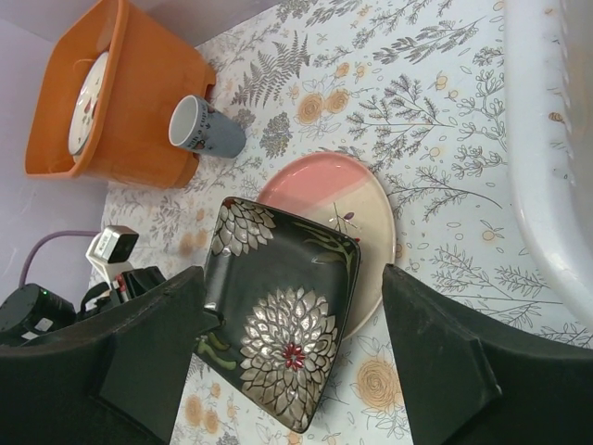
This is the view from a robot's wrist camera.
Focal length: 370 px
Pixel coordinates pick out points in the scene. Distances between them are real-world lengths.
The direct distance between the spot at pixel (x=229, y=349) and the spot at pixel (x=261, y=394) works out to 7 centimetres.
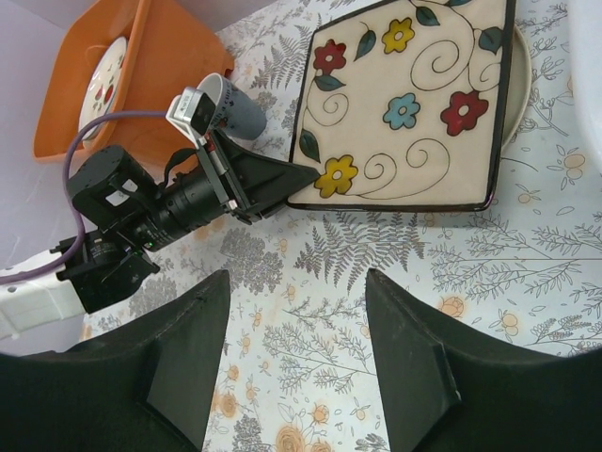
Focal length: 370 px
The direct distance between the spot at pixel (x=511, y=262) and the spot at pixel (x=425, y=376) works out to 26 centimetres.
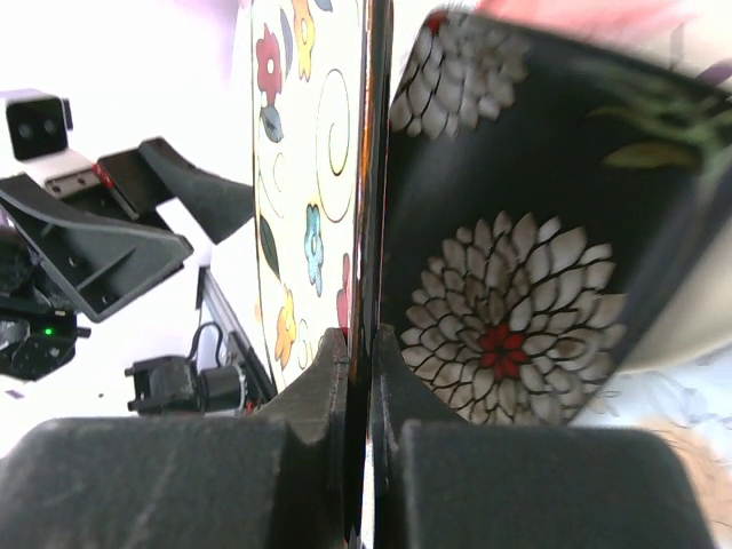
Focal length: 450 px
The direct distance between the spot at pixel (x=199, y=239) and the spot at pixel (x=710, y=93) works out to 81 centimetres.
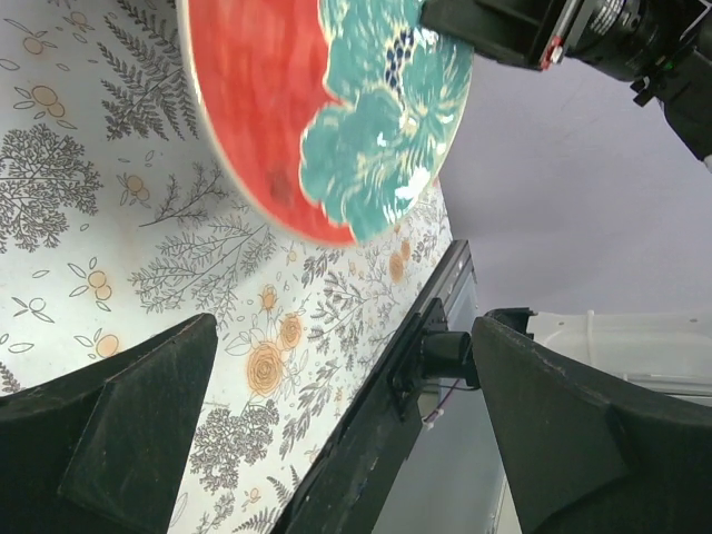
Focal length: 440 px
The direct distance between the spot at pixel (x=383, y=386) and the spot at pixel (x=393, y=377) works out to 2 centimetres.
